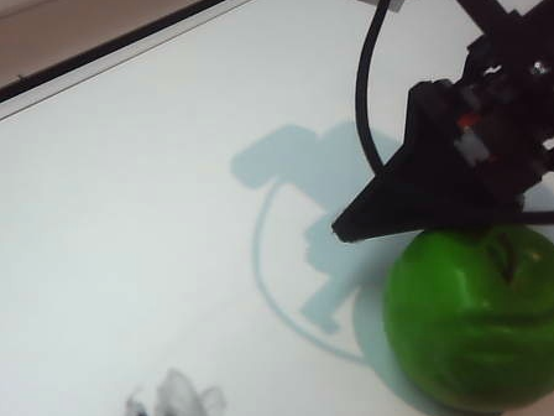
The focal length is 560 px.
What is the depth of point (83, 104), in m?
0.38
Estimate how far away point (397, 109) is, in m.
0.42
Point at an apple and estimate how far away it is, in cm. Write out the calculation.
Position in the image: (487, 317)
Edges: (487, 230), (487, 411)
Size in the image = 411 - 230 = 181 px
Actual size ≈ 7.1 cm
Distance = focal length * actual size / size in the image = 560 * 7.1 / 181 = 22.0 cm
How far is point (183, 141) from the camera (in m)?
0.37
